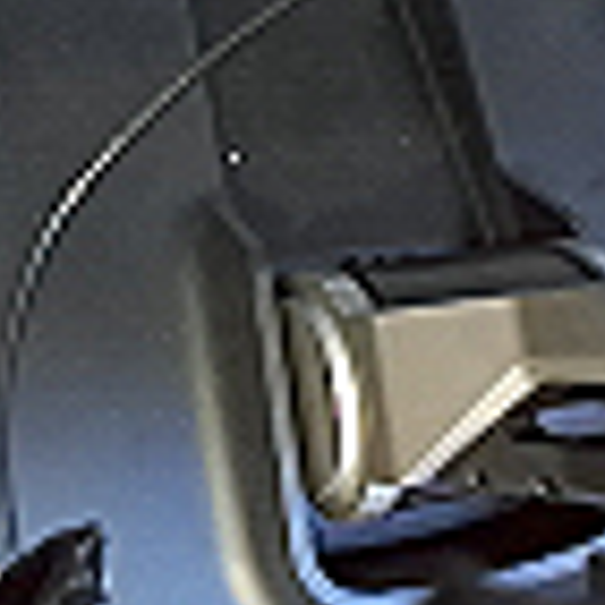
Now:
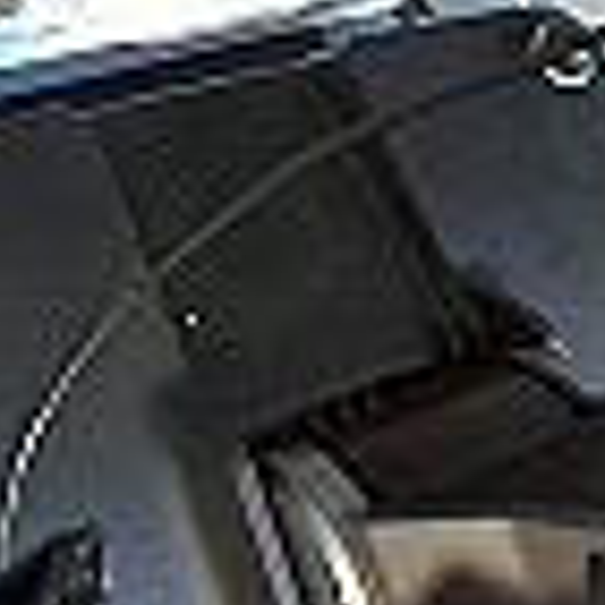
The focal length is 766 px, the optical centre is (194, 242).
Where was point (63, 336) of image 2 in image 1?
[115, 133]
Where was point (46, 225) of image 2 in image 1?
[119, 32]
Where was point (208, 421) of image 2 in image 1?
[236, 236]
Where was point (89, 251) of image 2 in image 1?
[154, 64]
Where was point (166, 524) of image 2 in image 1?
[177, 319]
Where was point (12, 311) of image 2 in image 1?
[72, 99]
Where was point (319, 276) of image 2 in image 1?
[368, 148]
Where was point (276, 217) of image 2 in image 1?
[338, 86]
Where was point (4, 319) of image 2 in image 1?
[63, 105]
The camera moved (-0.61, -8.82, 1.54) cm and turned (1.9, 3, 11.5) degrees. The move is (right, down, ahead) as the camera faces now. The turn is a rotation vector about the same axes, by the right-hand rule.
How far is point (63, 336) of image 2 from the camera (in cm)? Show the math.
In image 1: (115, 133)
Lens distortion: small
With the camera's turn undone = (115, 133) rotated by (-1.9, -3, -11.5) degrees = (57, 180)
Parallax in y = 180 - 336 = -156 px
Pixels from centre = 180 - 242 = -62 px
Depth = (focal length * move down - pixels from centre * move ahead) / parallax = (766 * (-8.82) - (-62) * 1.54) / (-156) = (-6756.12 - (-95.48)) / (-156) = -6660.64 / (-156) = 42.7 cm
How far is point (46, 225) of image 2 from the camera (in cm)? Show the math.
In image 1: (119, 32)
Lens distortion: small
With the camera's turn undone = (119, 32) rotated by (-1.9, -3, -11.5) degrees = (41, 80)
Parallax in y = 80 - 225 = -145 px
Pixels from centre = 80 - 242 = -162 px
Depth = (focal length * move down - pixels from centre * move ahead) / parallax = (766 * (-8.82) - (-162) * 1.54) / (-145) = (-6756.12 - (-249.48)) / (-145) = -6506.64 / (-145) = 44.9 cm
